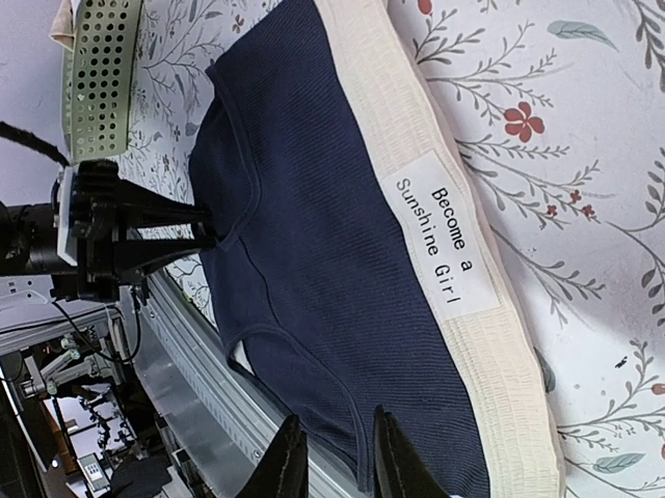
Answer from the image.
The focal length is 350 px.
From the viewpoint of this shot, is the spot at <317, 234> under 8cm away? no
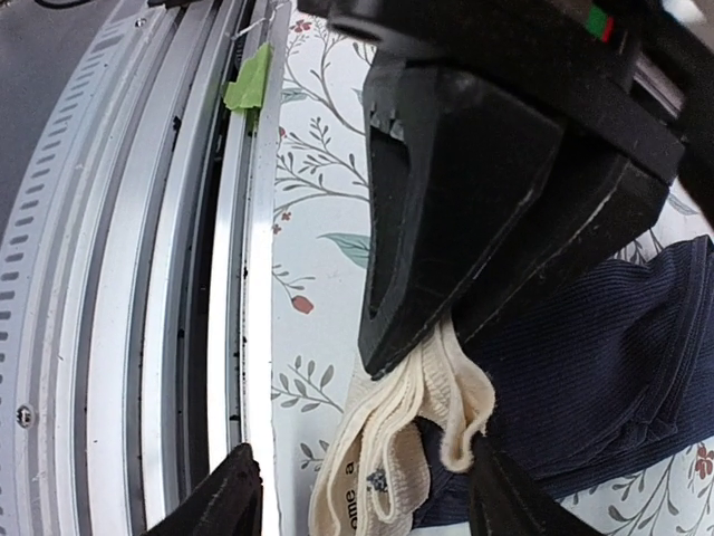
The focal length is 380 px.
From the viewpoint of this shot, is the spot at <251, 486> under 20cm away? yes
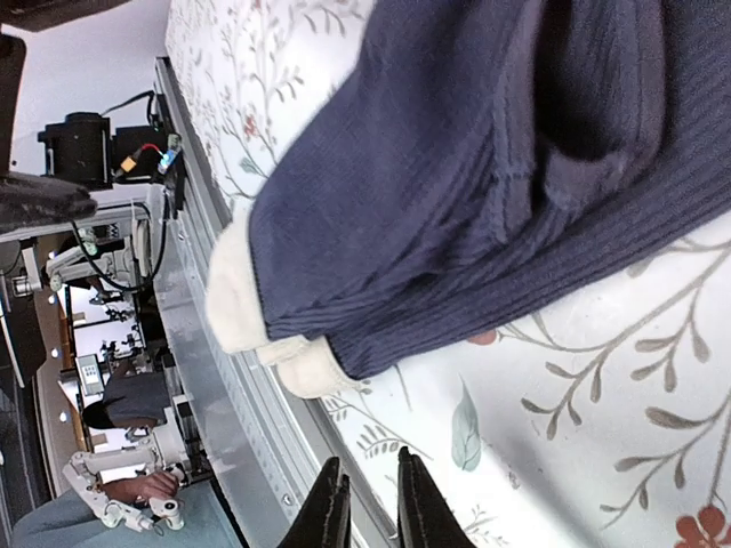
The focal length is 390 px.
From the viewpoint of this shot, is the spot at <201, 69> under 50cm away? yes
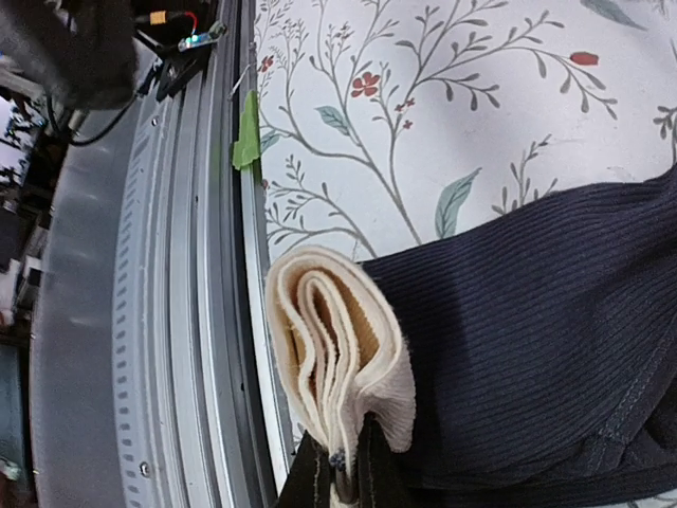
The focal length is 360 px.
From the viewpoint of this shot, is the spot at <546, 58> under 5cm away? no
